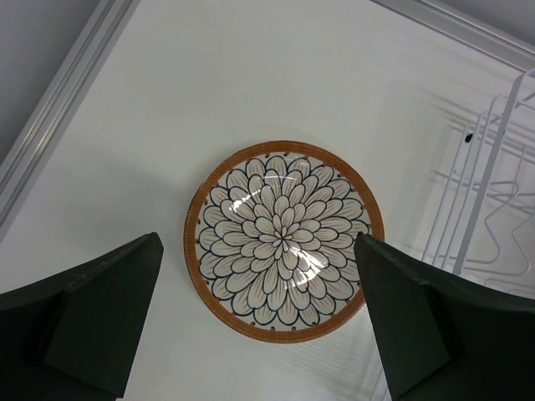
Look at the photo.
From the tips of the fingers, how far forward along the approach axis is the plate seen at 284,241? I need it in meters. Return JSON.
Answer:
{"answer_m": 0.112}
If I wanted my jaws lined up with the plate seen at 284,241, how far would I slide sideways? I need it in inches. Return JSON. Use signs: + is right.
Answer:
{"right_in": 0.9}
